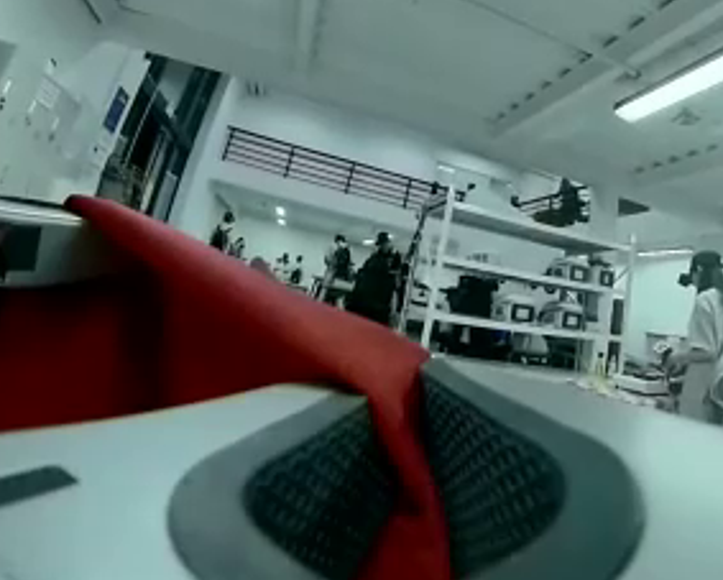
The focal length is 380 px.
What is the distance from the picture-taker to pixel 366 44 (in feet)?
8.683

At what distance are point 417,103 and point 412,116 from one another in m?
0.139

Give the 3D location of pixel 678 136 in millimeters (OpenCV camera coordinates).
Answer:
(3008, -1270, 2747)

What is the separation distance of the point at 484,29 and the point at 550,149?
6.440ft

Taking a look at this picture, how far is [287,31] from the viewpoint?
2676 millimetres

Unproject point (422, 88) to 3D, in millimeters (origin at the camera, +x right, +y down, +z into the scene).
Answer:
(536, -1804, 3134)

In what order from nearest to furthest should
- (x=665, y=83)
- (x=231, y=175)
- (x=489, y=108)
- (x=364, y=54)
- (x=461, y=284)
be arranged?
(x=665, y=83)
(x=364, y=54)
(x=489, y=108)
(x=461, y=284)
(x=231, y=175)

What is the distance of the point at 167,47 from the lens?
2.876 metres

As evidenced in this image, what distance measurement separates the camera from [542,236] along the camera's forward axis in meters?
3.291

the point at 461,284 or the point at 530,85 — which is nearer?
the point at 530,85

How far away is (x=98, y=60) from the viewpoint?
9.697ft

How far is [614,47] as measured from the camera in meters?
1.818

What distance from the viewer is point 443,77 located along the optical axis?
2864 millimetres

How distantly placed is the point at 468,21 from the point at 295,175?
3.739 metres

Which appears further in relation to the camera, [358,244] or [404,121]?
[358,244]

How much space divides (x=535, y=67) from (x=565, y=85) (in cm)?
27.6

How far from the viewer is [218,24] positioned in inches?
108.31

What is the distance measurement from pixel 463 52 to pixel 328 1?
109.4cm

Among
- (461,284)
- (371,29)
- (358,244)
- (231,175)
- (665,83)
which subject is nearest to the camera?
(665,83)

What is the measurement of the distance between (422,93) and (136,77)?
3318 mm

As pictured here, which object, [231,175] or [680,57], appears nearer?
[680,57]

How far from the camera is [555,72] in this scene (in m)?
2.367

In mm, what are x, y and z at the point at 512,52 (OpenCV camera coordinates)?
(1085, -1673, 2283)
